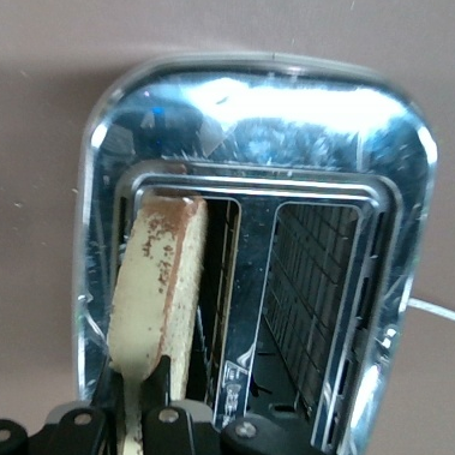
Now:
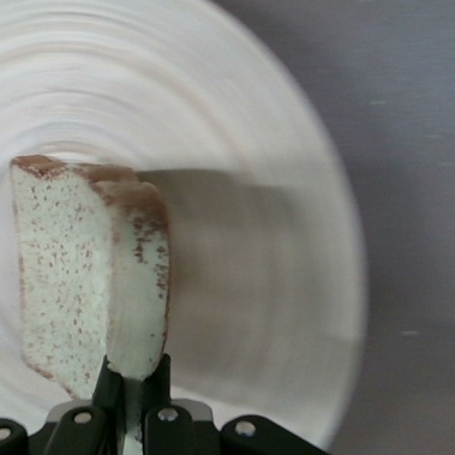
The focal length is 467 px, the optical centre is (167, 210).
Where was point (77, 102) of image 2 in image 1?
out of view
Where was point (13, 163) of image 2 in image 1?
out of view
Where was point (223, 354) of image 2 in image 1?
out of view
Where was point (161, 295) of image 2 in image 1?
moved
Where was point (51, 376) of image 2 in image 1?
out of view
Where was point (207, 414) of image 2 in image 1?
on the gripper
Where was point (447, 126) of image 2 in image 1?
out of view
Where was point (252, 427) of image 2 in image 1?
on the gripper
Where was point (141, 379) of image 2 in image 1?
on the gripper
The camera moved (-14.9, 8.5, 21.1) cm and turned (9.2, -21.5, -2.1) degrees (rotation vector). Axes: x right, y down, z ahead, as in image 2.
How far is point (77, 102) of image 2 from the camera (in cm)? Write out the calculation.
In image 1: out of view, so can't triangulate
Depth ~ 23.7 cm
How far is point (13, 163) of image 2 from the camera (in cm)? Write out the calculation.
In image 1: out of view, so can't triangulate
Depth ~ 20.6 cm
